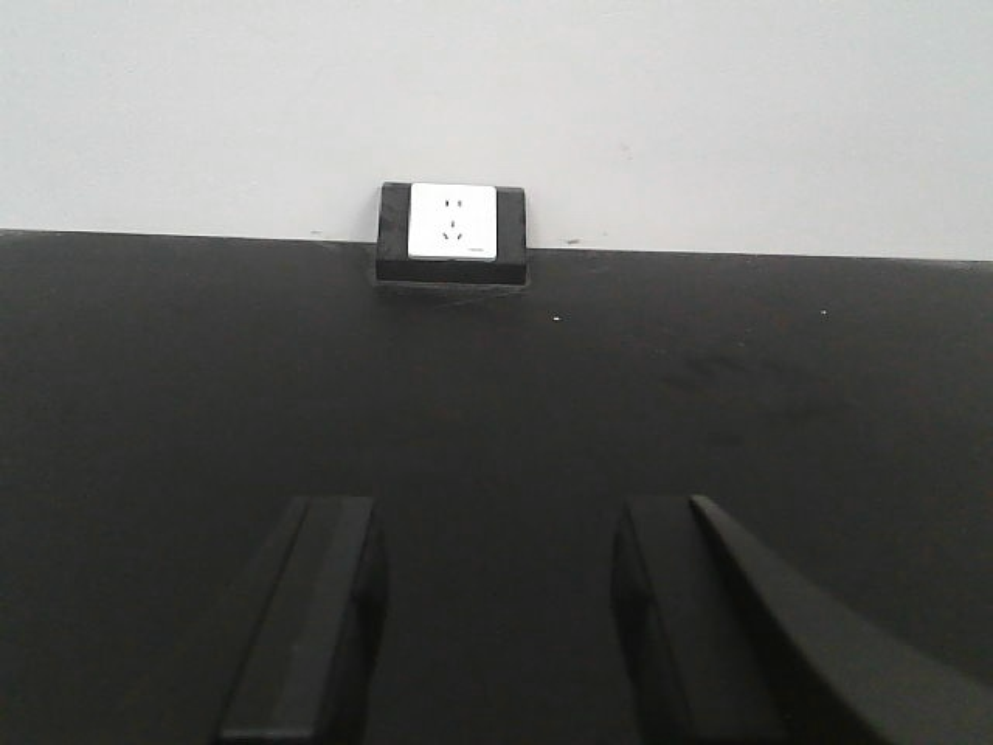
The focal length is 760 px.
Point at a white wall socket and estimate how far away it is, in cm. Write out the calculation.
Pixel: (453, 216)
Opposite edges: (408, 220), (495, 223)
Size in pixels = √((495 - 408)² + (223 - 220)²) = 87 px
Physical size ≈ 8.6 cm
Distance from the camera = focal length × physical size / size in pixels = 760 × 8.6 / 87 = 75.1 cm
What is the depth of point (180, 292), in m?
0.710
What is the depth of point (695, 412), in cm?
59.5
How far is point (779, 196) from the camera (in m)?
0.815
